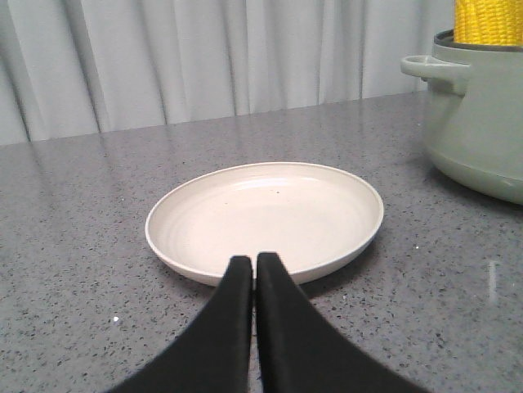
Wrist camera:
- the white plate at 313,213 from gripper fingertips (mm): 238
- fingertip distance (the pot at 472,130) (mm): 290
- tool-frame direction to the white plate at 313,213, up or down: down
